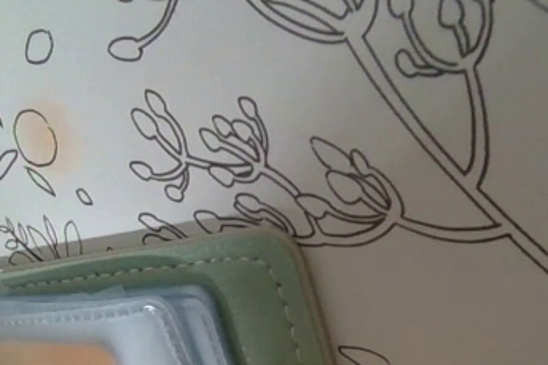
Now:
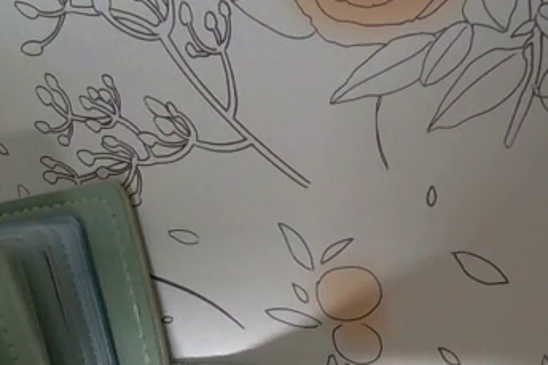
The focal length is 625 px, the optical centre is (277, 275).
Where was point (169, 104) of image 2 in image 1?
[356, 154]
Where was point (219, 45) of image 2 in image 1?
[463, 57]
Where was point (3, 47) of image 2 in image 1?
[82, 45]
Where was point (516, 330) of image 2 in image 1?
out of view
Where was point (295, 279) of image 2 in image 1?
out of view
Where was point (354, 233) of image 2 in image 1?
out of view
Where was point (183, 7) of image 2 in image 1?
out of view
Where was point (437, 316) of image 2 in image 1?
out of view
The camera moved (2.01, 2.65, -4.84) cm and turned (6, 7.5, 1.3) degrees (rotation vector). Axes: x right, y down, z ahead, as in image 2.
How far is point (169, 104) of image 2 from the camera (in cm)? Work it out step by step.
In image 1: (356, 154)
Lens distortion: small
With the camera's turn undone = (356, 154) rotated by (-6, -7.5, -1.3) degrees = (271, 221)
Shift in y = 221 - 104 = 117 px
Pixels from centre = 221 - 275 = -54 px
Depth = (focal length × move down - pixels from centre × move ahead) / shift = (625 × 2.65 - (-54) × (-4.84)) / 117 = (1656.25 - 261.36) / 117 = 1394.89 / 117 = 11.9 cm
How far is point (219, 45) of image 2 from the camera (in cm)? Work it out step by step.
In image 1: (463, 57)
Lens distortion: small
With the camera's turn undone = (463, 57) rotated by (-6, -7.5, -1.3) degrees = (369, 130)
Shift in x = 369 - 219 = 150 px
Pixels from centre = 369 - 277 = 92 px
Depth = (focal length × move right - pixels from centre × move ahead) / shift = (625 × 2.01 - 92 × (-4.84)) / 150 = (1256.25 - (-445.28)) / 150 = 1701.53 / 150 = 11.3 cm
